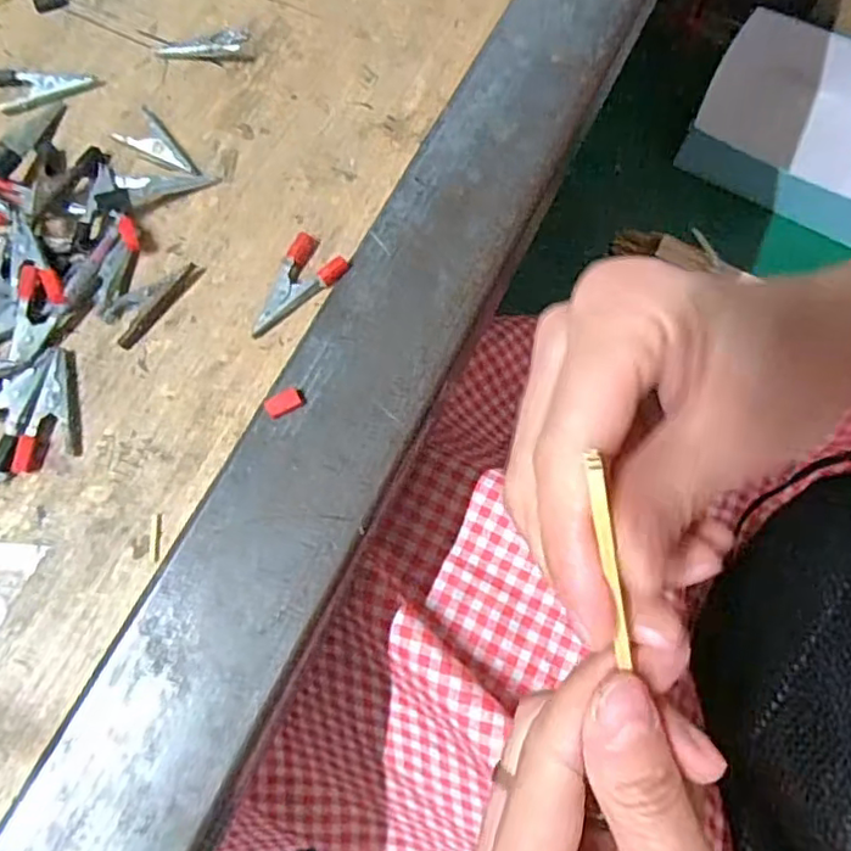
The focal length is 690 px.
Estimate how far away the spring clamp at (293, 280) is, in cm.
27.8
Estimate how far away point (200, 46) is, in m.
0.314
